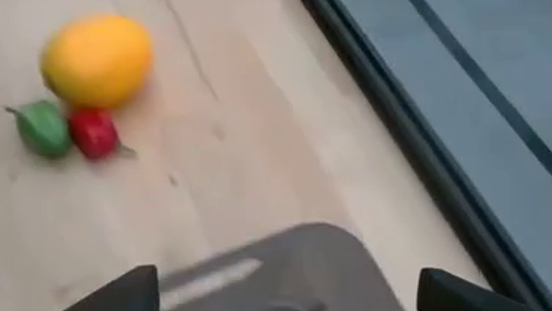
Question: Confirm or deny: the yellow lemon-like fruit at pixel (97, 52) is wider than 53mm.
Answer: Yes.

